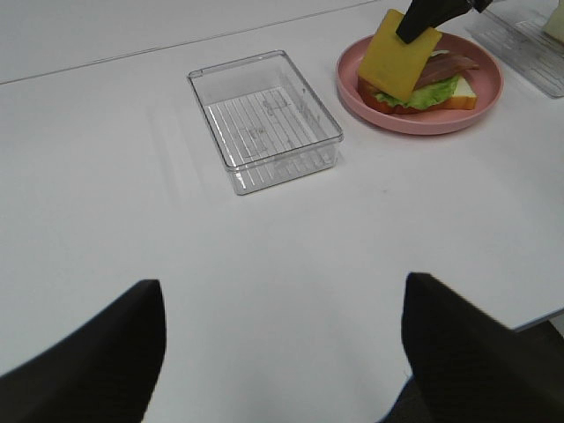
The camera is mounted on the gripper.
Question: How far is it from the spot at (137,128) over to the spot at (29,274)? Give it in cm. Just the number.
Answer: 21.9

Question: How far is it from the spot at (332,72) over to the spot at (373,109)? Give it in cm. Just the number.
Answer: 10.7

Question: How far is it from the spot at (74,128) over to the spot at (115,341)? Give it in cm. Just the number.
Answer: 53.9

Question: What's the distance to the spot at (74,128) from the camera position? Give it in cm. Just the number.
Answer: 56.3

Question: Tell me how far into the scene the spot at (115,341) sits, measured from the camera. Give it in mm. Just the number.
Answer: 89

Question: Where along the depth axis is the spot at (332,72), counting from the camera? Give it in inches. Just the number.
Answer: 24.6

